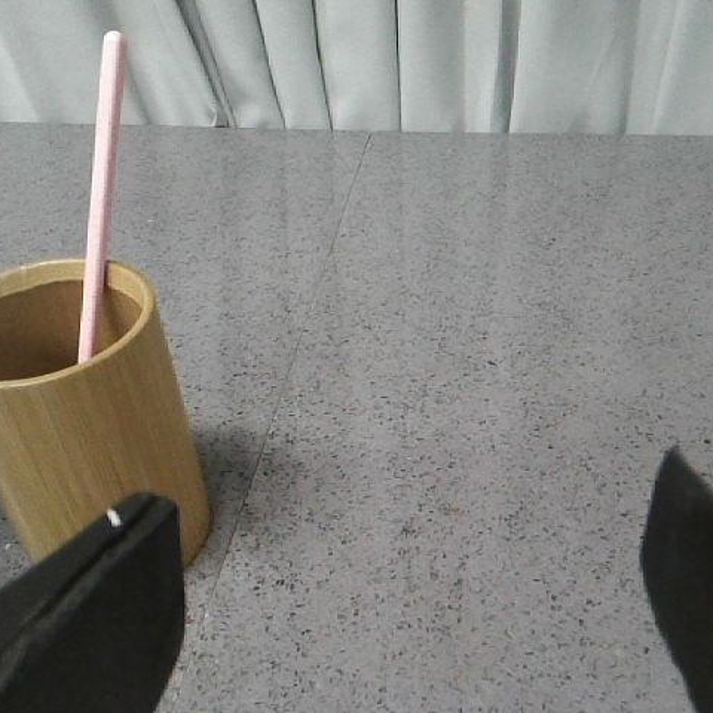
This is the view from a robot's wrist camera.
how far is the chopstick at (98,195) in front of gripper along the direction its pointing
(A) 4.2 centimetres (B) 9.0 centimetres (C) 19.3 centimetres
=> (C)
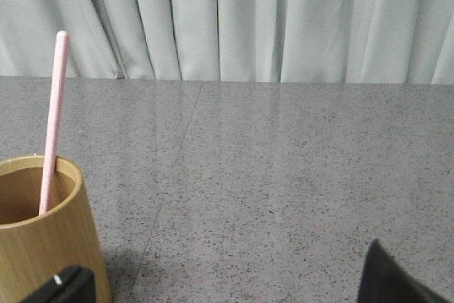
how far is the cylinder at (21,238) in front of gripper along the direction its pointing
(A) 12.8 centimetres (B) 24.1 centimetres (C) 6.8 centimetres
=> (A)
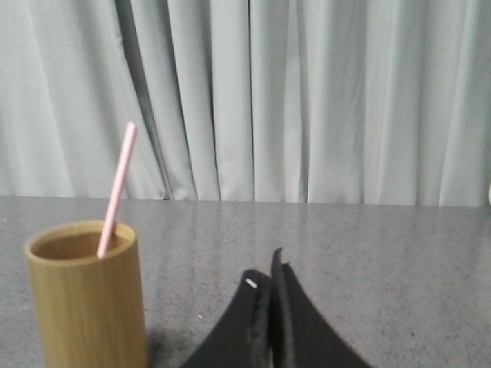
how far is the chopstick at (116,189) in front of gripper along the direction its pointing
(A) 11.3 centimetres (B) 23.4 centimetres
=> (B)
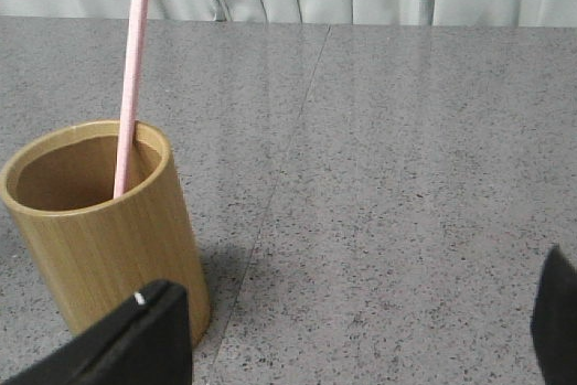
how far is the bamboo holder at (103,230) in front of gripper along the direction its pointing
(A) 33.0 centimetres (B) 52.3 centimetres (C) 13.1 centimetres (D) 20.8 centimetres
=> (C)
